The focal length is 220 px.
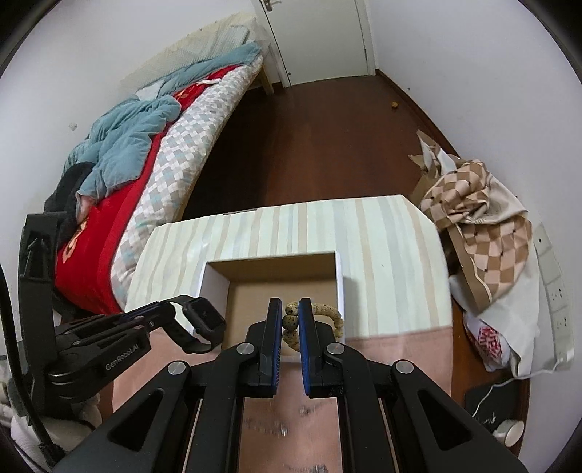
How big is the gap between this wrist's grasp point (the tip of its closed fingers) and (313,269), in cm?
16.3

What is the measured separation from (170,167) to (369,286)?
2.053 feet

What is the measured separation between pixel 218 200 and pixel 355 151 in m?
0.771

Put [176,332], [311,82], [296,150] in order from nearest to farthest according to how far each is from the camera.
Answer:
[176,332] → [296,150] → [311,82]

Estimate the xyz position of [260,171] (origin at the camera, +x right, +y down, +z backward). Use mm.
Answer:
(-158, -411, -1162)

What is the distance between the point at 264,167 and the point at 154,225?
0.802 m

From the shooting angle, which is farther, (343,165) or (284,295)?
(343,165)

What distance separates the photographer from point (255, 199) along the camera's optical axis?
106.0 centimetres

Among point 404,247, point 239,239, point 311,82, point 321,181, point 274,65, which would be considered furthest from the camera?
point 311,82

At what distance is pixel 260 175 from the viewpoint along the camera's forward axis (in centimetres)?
114.0

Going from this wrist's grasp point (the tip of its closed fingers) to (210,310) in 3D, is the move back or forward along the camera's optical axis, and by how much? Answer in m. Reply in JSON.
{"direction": "forward", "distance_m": 0.103}

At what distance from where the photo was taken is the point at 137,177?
544 millimetres

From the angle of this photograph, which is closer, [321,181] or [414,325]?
[414,325]

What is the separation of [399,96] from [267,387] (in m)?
1.933

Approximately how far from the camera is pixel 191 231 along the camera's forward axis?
1.402 feet

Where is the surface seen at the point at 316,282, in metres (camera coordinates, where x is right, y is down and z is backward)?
(0.037, 0.049, -0.306)

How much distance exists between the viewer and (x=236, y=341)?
0.291 metres

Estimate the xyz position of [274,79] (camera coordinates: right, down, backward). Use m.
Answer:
(-0.151, -1.620, -1.724)

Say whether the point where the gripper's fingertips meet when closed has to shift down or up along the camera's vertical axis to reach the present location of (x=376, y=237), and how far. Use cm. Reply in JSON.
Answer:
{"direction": "up", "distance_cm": 5.1}

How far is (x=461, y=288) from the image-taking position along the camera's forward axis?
0.538 metres

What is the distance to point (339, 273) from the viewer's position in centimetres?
23.9

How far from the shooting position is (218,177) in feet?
4.037

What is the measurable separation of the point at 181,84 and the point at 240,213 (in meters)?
1.671

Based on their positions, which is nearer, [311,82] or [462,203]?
[462,203]

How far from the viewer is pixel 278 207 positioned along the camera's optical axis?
0.394 metres

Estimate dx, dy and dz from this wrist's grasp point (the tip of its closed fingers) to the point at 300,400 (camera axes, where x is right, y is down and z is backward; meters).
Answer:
(0.012, 0.155, -0.104)

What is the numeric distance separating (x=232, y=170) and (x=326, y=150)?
547mm
